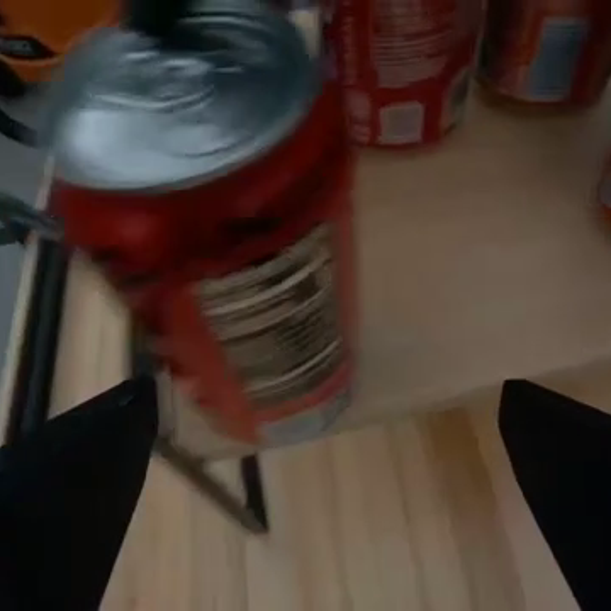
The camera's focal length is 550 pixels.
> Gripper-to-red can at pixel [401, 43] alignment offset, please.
3.2 cm to the right, 7.9 cm up.
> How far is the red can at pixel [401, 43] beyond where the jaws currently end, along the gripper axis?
Around 12.4 cm.
